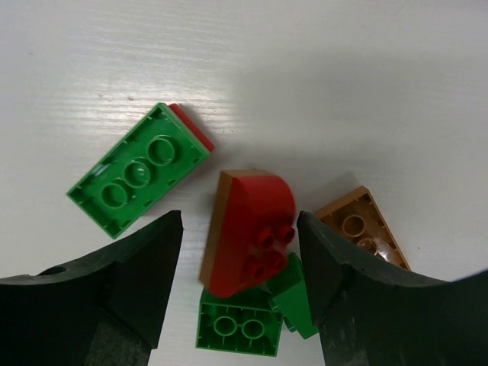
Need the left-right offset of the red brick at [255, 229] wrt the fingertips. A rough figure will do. Right by 8 mm.
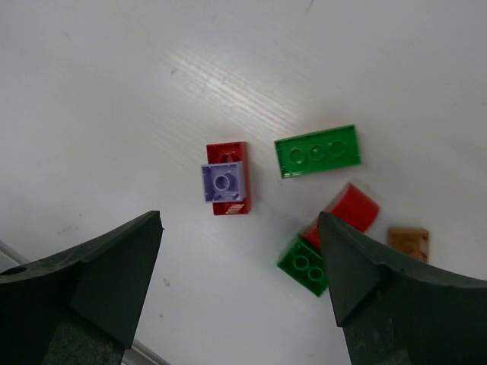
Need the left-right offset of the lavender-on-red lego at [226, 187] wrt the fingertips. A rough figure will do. Left by 14 mm.
